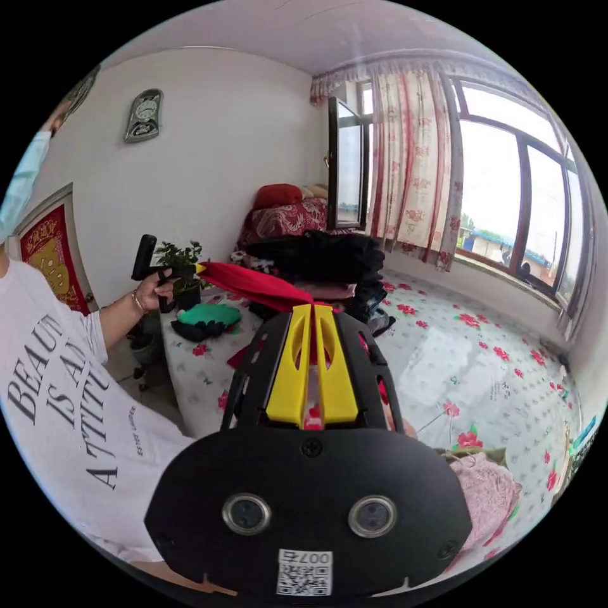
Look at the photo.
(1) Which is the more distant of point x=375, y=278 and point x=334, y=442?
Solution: point x=375, y=278
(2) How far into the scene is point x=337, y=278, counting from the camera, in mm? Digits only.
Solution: 711
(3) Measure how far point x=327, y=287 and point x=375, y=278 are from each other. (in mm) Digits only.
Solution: 204
